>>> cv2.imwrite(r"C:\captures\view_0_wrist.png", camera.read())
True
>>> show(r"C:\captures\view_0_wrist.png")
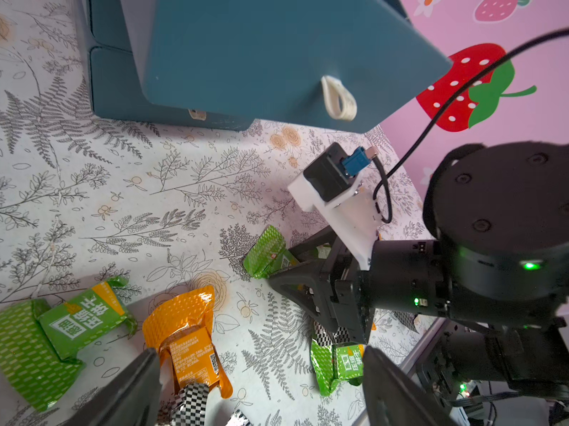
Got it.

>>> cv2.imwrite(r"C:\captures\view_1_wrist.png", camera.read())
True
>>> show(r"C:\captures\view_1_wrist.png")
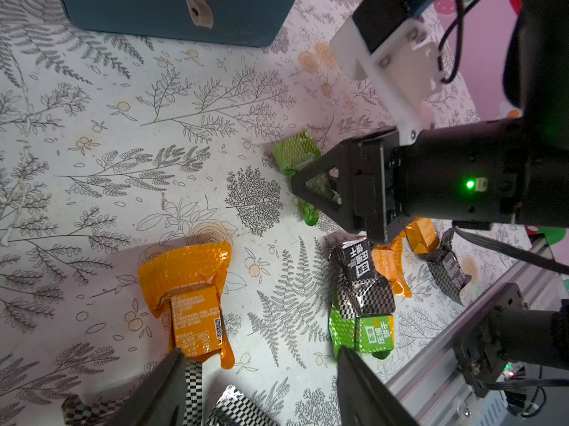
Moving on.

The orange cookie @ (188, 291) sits 9.1 centimeters from the gripper's fingertips.
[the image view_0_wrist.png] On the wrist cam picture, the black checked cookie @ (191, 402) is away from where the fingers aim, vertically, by 9.5 centimeters down.
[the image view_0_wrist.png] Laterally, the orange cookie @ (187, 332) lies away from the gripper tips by 6.2 centimeters to the left.
